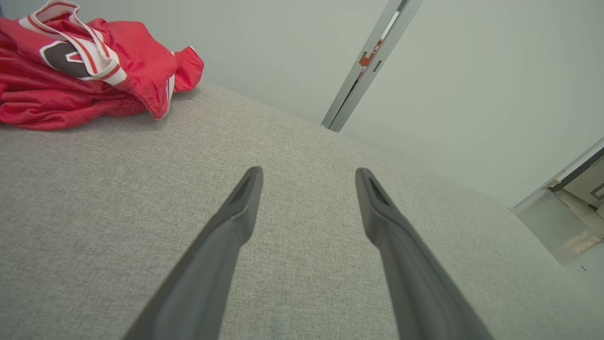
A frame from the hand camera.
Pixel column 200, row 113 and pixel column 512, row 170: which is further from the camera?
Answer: pixel column 512, row 170
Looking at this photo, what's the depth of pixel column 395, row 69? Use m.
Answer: 0.687
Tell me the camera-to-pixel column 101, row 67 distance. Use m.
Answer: 0.202
